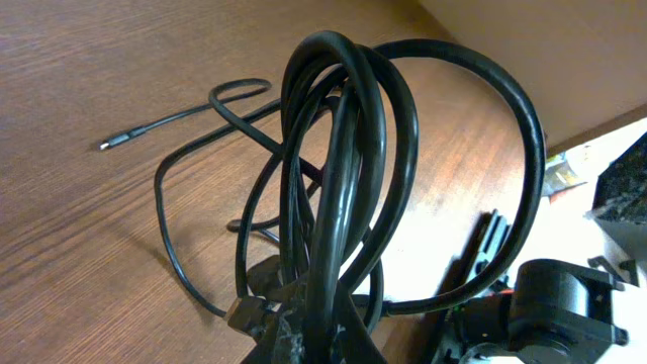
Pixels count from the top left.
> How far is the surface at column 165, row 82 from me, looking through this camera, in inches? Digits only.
15.0
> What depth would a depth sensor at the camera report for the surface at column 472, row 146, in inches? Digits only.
23.3
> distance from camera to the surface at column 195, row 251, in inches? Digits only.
12.5
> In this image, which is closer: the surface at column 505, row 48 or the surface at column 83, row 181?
surface at column 83, row 181
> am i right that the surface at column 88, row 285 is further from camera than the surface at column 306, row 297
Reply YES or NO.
YES
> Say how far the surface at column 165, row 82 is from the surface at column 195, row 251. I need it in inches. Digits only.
8.0
